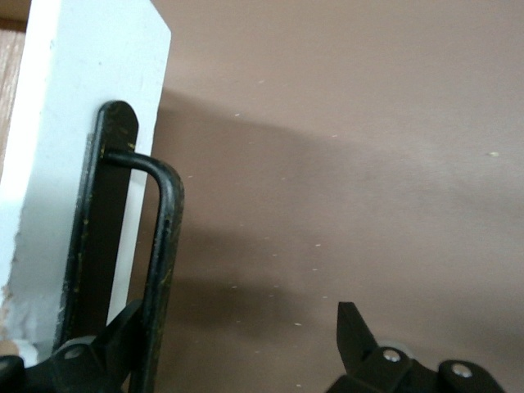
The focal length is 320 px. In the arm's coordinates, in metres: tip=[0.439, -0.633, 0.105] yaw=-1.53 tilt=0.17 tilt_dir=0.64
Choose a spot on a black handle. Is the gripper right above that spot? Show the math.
Black handle: at (167, 245)
Spot straight below the gripper: (265, 277)
Offset right in the image ~ -0.023 m
Offset up in the image ~ 0.043 m
Image right, in the arm's axes = (cos(yaw), sin(yaw)) = (cos(-1.53), sin(-1.53)) = (0.041, -0.999)
Image up, in the arm's axes = (-sin(yaw), cos(yaw)) = (0.999, 0.041)
Move = offset right * image right + offset up * image up = -0.023 * (0.041, -0.999) + 0.043 * (0.999, 0.041) = (0.042, 0.025) m
Target = tip + move = (0.439, -0.633) + (0.042, 0.025) = (0.481, -0.608) m
Length of the move = sqrt(0.042**2 + 0.025**2) = 0.049 m
Lined up (within 0.02 m)? 0.049 >= 0.02, so no
